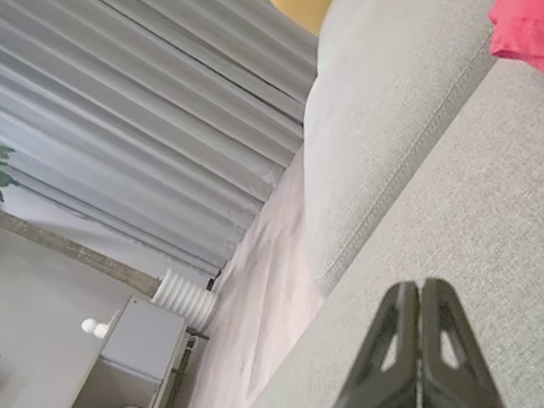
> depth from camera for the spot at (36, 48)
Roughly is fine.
3.9 m
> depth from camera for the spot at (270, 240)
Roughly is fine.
3.1 m
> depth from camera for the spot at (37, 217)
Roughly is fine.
4.1 m
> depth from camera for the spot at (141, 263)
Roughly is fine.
4.2 m
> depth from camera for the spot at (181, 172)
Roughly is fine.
4.1 m
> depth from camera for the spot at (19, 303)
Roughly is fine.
3.4 m
